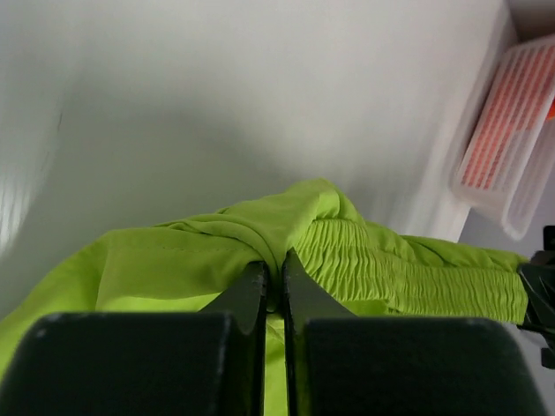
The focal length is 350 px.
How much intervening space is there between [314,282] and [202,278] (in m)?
0.048

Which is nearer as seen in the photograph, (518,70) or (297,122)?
(297,122)

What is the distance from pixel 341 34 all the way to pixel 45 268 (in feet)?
1.011

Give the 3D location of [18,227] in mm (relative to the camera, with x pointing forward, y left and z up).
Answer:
(198, 149, -11)

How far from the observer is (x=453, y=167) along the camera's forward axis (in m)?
0.609

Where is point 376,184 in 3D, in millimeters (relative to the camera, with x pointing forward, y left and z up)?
(445, -128, 30)

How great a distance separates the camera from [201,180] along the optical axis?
269mm

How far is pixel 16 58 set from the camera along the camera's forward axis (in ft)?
0.578

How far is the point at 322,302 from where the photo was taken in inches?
3.37

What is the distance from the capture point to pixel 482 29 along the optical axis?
52.1cm

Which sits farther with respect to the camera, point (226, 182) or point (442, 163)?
point (442, 163)

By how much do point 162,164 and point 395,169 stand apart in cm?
33.0

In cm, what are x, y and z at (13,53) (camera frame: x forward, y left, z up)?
(17.5, 13.4, 7.8)

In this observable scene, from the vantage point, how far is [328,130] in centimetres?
35.2

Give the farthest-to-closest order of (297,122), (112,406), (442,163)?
(442,163)
(297,122)
(112,406)

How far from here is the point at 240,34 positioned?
0.836 ft

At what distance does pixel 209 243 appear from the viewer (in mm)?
136

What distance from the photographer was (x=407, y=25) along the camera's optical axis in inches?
15.28

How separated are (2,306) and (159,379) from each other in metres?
0.232

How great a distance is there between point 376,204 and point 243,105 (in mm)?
256

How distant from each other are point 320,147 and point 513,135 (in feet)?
1.342

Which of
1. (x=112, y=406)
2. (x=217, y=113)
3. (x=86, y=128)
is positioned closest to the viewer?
(x=112, y=406)

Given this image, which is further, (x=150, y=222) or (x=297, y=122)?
(x=297, y=122)
